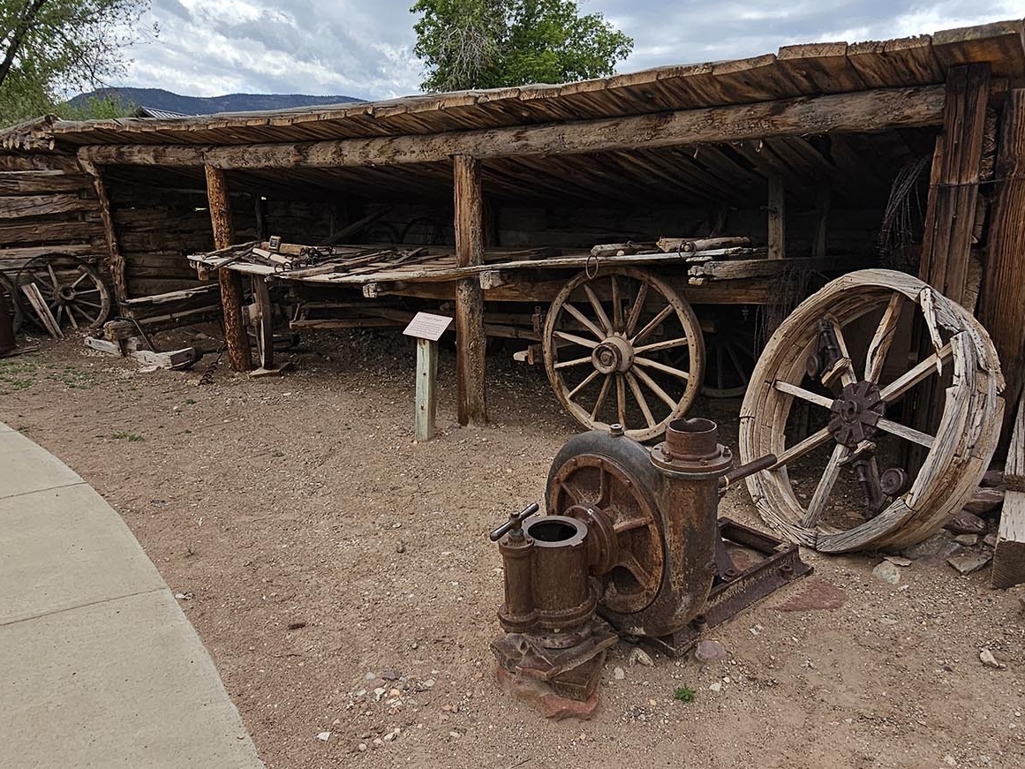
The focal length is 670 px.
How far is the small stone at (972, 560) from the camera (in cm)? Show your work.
Edges: (950, 567), (992, 553)
Real size ≈ 20.3 cm
Apparent size = √((992 - 950)² + (567 - 553)²) = 44 px
Depth = focal length × real size / apparent size = 670 × 20.3 / 44 = 309.1 cm
